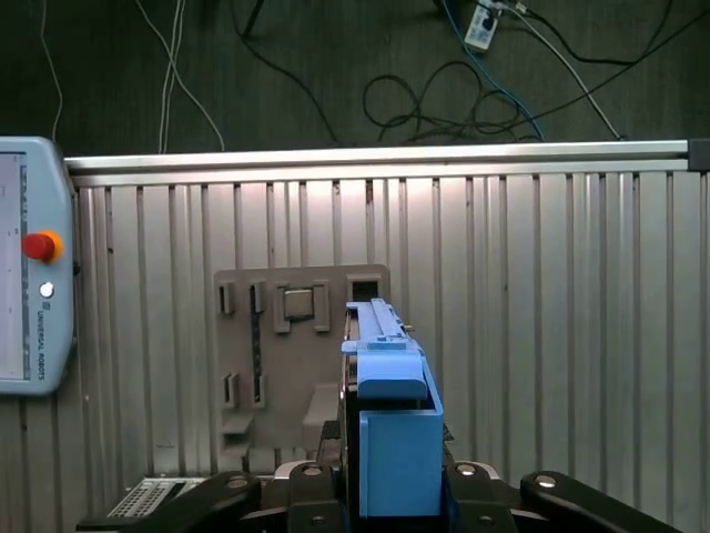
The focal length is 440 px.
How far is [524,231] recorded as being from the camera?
527mm

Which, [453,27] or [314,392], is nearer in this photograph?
[314,392]

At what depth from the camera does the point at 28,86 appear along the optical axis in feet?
4.581

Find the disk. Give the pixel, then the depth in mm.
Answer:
(387, 428), 106 mm

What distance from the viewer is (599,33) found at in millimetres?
1342

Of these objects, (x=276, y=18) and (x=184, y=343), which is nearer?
(x=184, y=343)

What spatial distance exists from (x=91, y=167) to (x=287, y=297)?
0.955 ft

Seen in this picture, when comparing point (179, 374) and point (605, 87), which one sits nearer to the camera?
point (179, 374)

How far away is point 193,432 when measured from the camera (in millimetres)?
540

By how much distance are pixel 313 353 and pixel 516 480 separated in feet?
0.958

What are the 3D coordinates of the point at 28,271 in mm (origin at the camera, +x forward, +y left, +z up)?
(502, 374, 0)

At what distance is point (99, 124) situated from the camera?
1.391 meters

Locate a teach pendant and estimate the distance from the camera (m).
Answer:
(29, 267), 0.499 m

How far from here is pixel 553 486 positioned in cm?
10.7

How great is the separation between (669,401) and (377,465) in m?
0.578

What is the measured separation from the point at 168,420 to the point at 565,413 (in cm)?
48.6

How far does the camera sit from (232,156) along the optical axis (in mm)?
530

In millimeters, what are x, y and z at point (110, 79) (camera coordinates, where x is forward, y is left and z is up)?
(1385, 770, 611)

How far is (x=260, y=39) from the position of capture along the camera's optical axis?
1.363 metres
